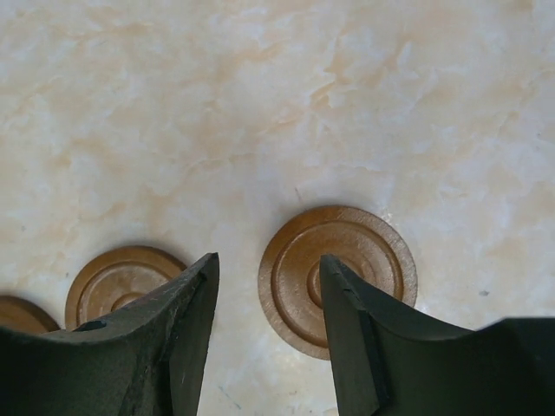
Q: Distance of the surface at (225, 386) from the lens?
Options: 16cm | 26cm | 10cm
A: 26cm
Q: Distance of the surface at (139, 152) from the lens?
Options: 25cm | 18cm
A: 25cm
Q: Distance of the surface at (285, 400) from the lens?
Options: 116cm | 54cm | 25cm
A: 25cm
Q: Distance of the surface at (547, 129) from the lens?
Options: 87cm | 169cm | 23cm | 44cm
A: 23cm
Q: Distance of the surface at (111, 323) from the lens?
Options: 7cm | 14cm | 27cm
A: 7cm
